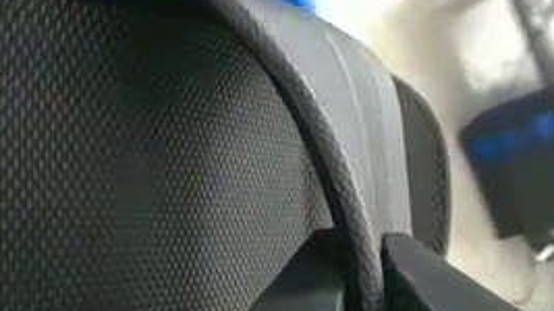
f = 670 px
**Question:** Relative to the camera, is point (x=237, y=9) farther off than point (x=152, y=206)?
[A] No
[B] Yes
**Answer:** [A]

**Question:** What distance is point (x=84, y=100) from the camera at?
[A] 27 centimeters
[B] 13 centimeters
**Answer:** [B]

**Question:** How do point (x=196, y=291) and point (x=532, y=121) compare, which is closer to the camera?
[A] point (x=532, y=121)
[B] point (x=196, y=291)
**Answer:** [B]

